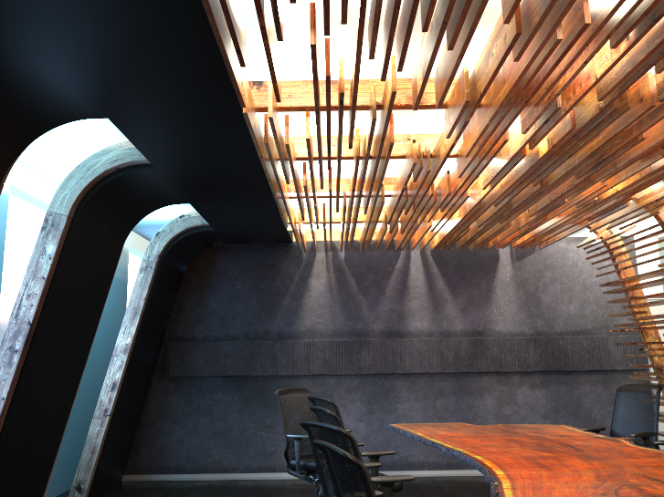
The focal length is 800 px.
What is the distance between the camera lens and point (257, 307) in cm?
1118

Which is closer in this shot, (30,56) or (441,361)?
(30,56)

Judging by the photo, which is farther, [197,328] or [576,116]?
[197,328]

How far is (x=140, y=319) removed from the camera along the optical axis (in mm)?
9564

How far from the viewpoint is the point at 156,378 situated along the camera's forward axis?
36.3 ft

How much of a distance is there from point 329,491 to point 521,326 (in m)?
7.09

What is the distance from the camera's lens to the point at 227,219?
897 centimetres

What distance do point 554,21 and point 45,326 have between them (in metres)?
4.76

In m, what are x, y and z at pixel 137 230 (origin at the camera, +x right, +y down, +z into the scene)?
(-3.18, -0.30, 13.14)

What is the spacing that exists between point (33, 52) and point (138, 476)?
8107 mm

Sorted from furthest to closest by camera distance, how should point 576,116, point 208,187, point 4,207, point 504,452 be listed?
point 4,207
point 208,187
point 504,452
point 576,116

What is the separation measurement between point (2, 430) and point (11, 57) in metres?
3.38

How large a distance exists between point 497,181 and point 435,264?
15.6 feet

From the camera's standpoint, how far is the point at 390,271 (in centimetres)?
1124

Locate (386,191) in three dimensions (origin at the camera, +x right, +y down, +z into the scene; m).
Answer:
(0.55, -0.57, 8.02)

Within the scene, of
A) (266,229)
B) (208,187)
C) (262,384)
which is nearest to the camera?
(208,187)

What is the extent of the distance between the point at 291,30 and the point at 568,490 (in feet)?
10.3

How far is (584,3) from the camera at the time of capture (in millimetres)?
3338

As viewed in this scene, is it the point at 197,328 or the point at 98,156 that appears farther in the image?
the point at 197,328

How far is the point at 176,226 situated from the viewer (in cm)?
965

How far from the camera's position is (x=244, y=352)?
1109 cm

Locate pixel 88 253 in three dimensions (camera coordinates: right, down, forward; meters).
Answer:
(-2.11, 0.04, 6.97)

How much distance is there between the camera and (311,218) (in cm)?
852
